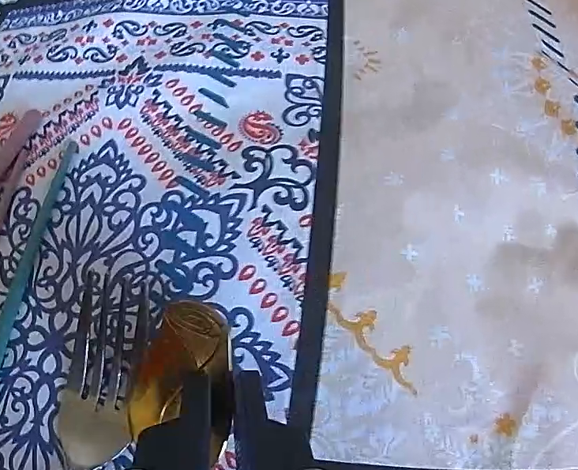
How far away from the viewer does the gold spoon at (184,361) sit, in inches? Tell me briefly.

I'd say 4.4 inches.

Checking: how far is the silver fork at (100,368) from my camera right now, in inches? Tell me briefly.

Its depth is about 5.2 inches.

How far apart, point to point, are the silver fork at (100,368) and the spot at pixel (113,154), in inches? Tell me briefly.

Estimated: 3.0 inches.

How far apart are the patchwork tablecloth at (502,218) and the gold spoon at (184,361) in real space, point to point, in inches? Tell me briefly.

Approximately 4.3 inches.

